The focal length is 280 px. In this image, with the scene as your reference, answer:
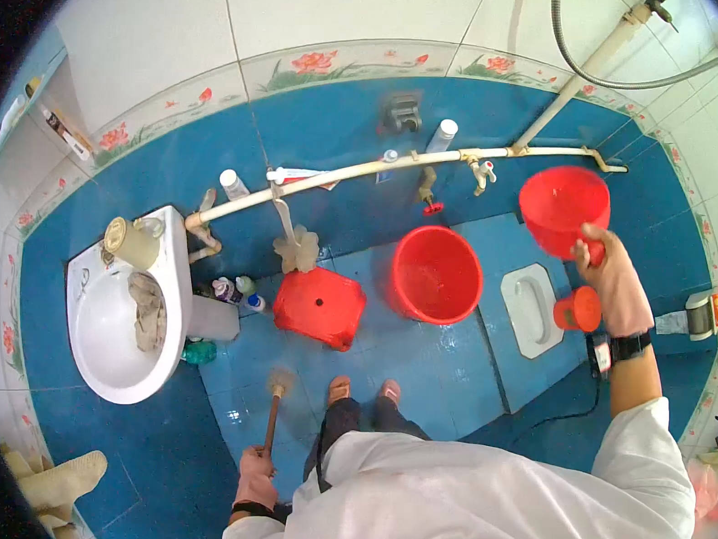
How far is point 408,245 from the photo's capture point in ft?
3.064

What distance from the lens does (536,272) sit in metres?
1.337

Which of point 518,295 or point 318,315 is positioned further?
point 518,295

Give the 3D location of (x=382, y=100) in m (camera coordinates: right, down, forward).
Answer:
(0.035, -0.307, 0.436)

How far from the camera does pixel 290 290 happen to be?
3.338 ft

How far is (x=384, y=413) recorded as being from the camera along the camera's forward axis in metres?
1.043

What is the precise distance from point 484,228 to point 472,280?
0.533 m

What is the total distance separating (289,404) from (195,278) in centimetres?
65.9

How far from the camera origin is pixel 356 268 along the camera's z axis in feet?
4.262

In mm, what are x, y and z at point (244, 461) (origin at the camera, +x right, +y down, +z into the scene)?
(-240, 374, 422)

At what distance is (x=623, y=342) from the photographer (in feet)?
0.762

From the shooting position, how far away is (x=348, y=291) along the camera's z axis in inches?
40.94

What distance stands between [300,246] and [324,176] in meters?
0.288

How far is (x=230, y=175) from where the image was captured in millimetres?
455

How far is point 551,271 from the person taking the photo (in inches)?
51.57

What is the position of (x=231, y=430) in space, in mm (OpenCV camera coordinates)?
(-627, 742, 1053)

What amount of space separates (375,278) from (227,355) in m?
0.792

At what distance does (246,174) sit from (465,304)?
824mm

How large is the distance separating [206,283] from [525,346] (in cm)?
155.1

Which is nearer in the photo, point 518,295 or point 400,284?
point 400,284
